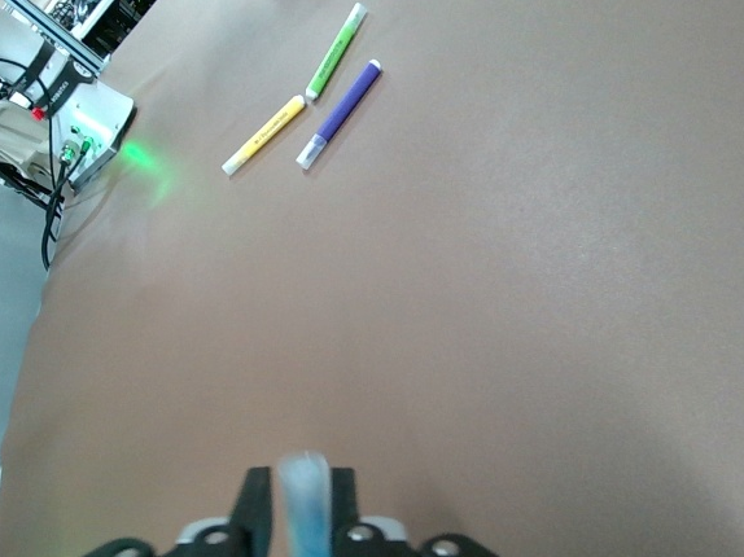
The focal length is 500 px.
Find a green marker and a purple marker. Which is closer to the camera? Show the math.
Green marker: pixel (345, 36), depth ≈ 58.5 cm
Purple marker: pixel (342, 112), depth ≈ 52.0 cm
Depths: 52.0 < 58.5
Answer: purple marker
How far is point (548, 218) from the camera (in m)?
0.32
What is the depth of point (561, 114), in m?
0.35
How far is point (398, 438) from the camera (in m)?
0.32
